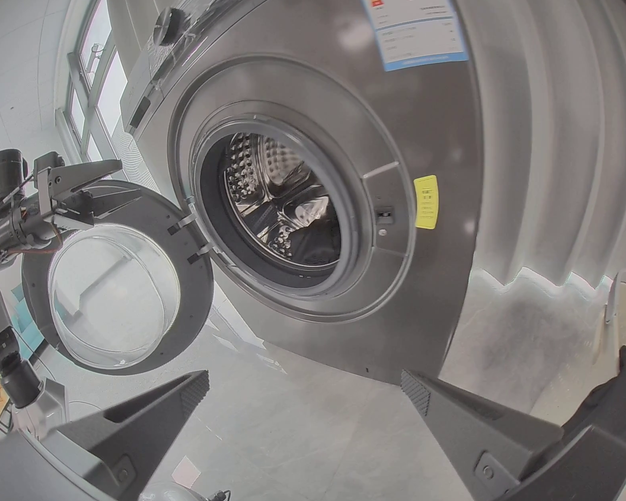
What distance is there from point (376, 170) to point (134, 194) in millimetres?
423

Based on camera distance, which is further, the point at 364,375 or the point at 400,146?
the point at 364,375

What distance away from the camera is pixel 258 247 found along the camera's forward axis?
478mm

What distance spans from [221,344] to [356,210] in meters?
0.78

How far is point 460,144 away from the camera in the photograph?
0.464ft

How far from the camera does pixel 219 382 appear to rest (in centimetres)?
58.8

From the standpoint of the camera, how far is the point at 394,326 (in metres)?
0.31

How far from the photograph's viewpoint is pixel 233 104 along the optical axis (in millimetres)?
222

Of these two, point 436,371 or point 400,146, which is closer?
point 400,146

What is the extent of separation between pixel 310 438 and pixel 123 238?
614 millimetres

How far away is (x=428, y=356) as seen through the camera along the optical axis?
316mm

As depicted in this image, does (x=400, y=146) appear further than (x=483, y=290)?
No

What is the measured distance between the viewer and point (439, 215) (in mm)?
185

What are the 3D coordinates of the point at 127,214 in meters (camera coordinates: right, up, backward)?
(-0.353, 0.077, -0.310)

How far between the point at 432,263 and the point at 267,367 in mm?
604

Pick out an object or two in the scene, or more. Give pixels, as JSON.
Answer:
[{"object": "open door", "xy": [113, 280]}]

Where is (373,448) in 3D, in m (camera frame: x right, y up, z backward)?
(0.143, -0.442, -0.334)

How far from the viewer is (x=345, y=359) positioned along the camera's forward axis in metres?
0.46
